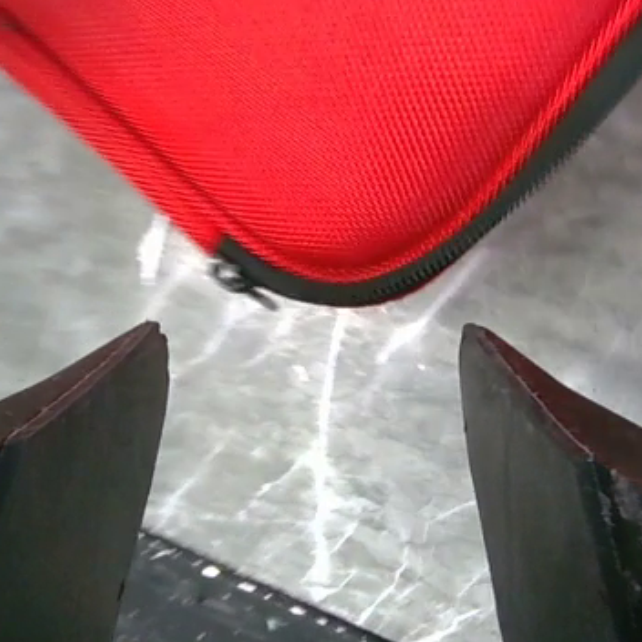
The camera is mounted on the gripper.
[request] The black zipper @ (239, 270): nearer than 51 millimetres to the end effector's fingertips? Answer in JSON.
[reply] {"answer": true}
